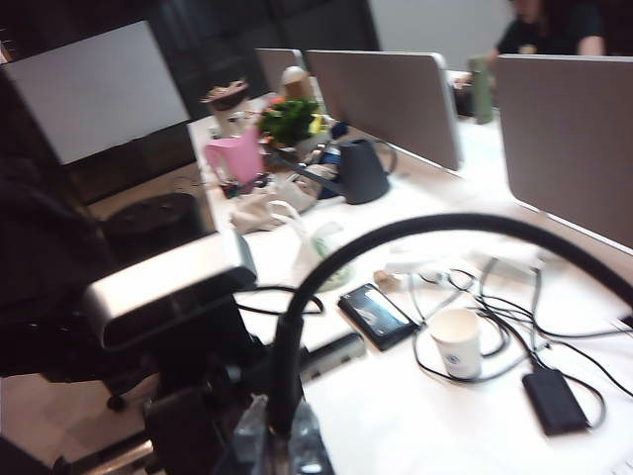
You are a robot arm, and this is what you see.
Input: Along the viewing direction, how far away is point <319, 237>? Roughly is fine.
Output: approx. 38 inches
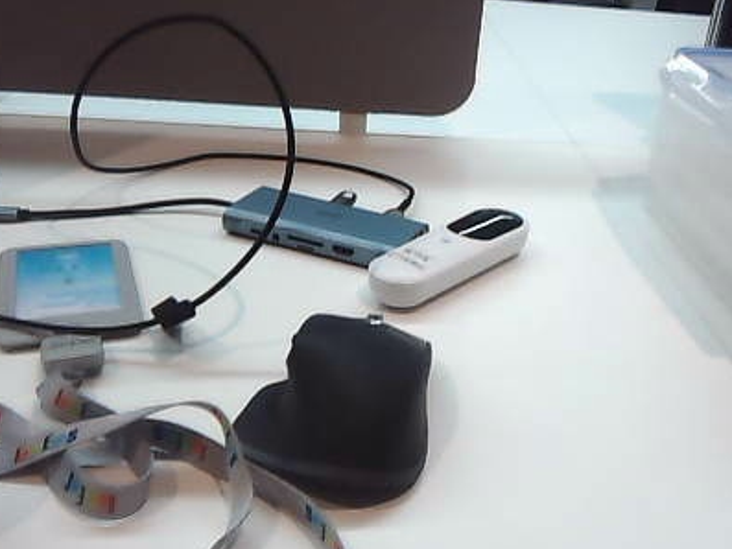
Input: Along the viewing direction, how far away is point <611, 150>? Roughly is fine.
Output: approx. 29 inches
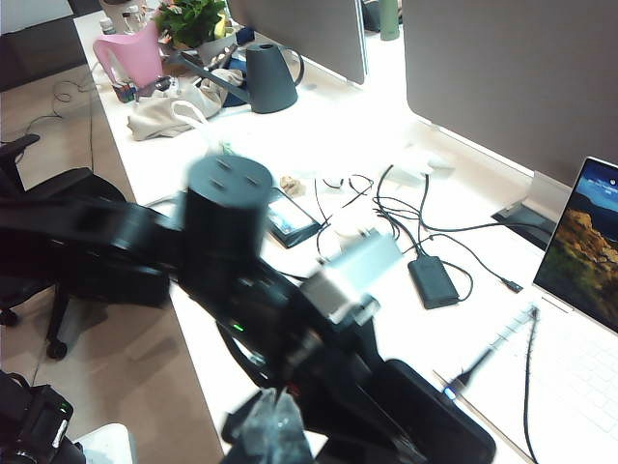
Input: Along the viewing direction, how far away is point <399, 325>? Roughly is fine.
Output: approx. 26 inches
